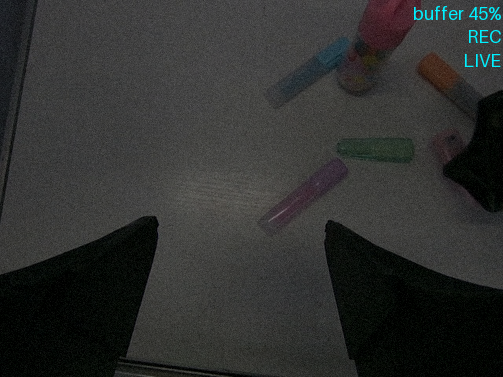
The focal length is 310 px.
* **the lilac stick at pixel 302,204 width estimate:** 23 mm
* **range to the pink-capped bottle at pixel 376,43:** 266 mm
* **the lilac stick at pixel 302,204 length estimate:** 117 mm
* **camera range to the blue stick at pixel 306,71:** 357 mm
